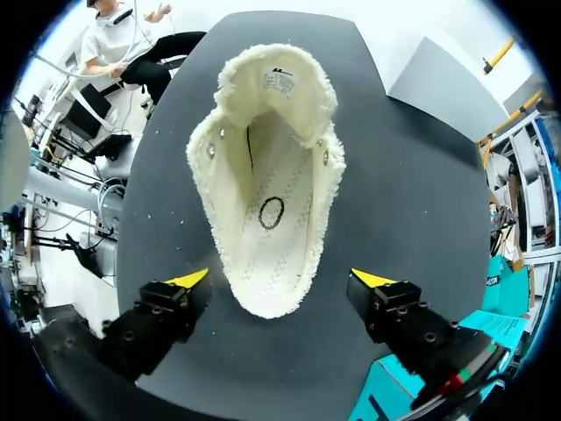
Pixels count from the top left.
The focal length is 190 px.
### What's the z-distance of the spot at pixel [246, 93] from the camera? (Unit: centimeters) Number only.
10.7

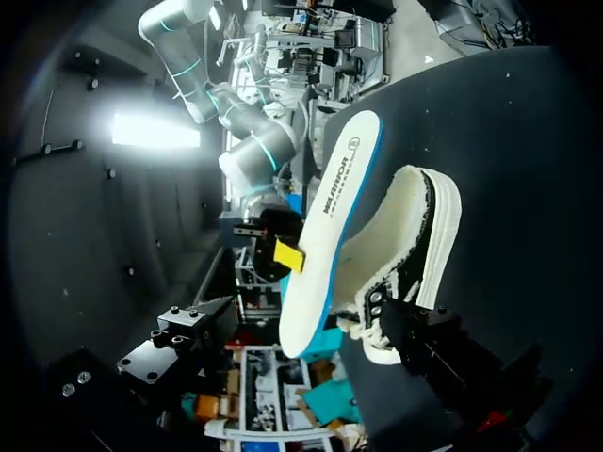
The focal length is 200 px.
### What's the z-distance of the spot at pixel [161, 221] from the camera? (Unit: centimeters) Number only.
284.3

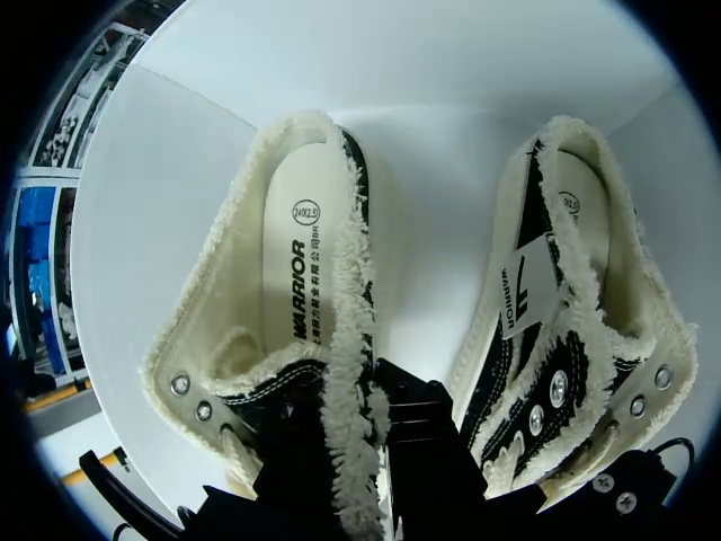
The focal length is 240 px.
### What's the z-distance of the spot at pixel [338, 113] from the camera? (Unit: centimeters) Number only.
14.3

